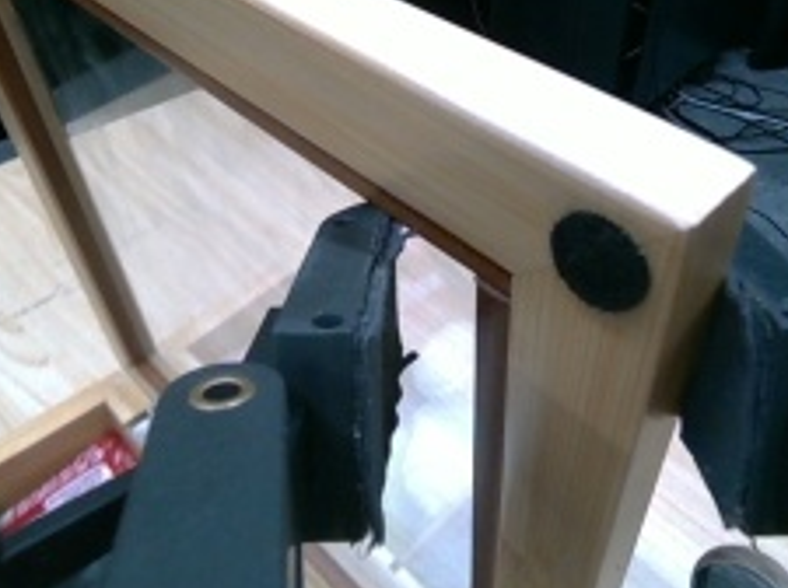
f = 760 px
Any idea how wide the black round bumper near (x=597, y=260) is? A rough figure will do.
approximately 0.01 m
What distance separates the black round bumper near (x=597, y=260) from the camera? A rough figure will do.
approximately 0.07 m
